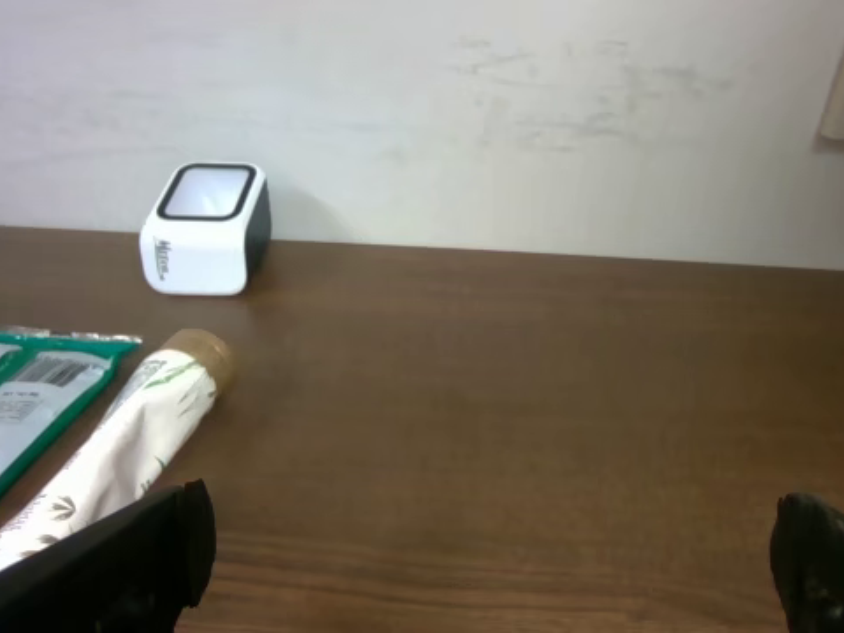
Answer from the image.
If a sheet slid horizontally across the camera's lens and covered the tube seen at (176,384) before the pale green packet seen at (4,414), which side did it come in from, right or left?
Right
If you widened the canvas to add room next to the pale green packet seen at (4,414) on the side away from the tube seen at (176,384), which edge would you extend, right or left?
Left
